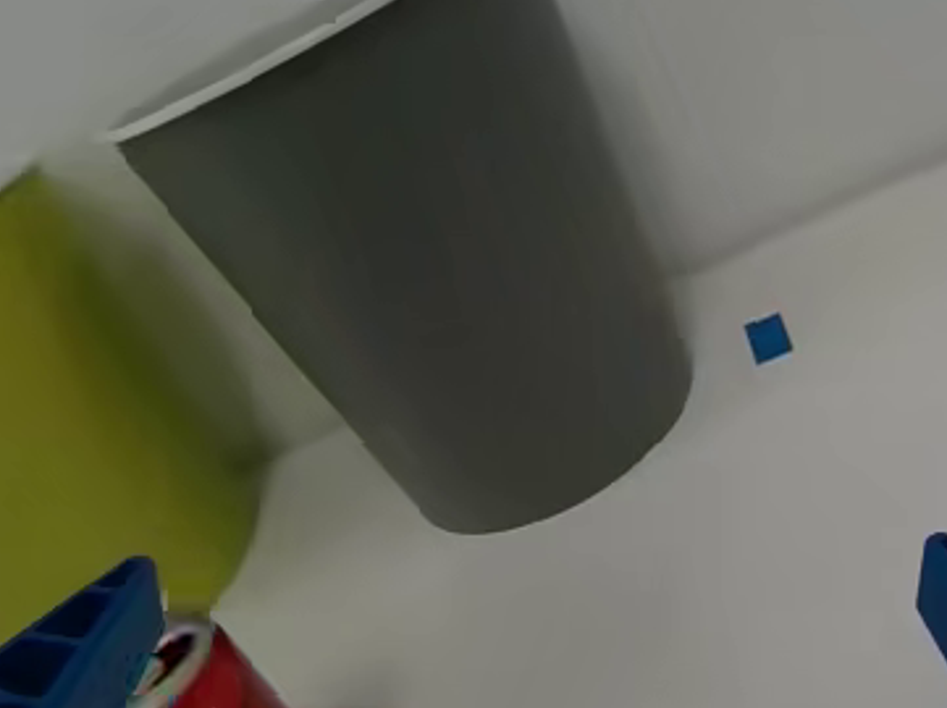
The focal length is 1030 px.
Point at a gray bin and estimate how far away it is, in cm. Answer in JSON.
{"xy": [428, 255], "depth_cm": 39.9}
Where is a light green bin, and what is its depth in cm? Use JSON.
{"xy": [35, 420], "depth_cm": 46.2}
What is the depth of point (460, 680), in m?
0.390
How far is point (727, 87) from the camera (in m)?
0.566
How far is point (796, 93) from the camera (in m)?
0.568
